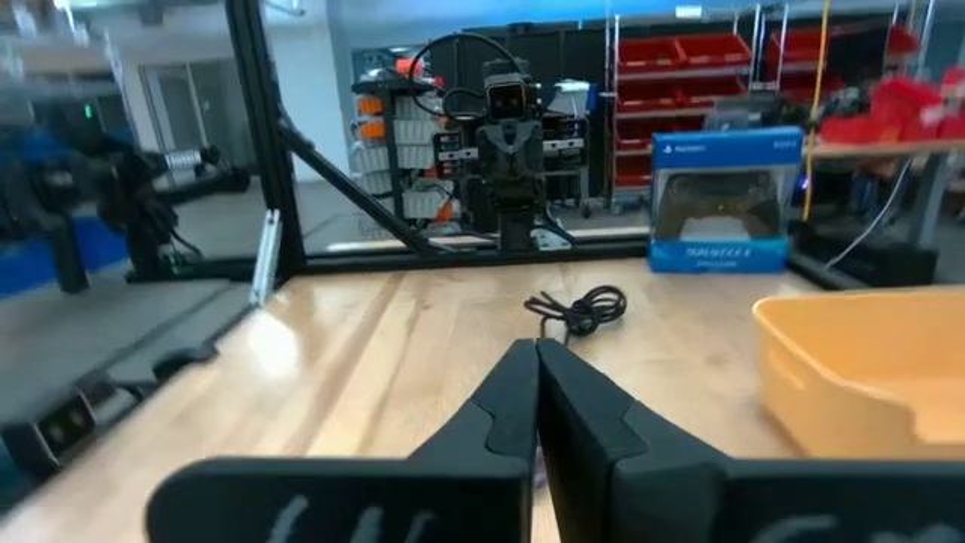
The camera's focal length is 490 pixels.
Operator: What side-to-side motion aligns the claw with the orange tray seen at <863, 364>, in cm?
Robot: right: 29.8
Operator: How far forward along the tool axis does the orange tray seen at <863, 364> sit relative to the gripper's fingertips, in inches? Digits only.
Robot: 9.9
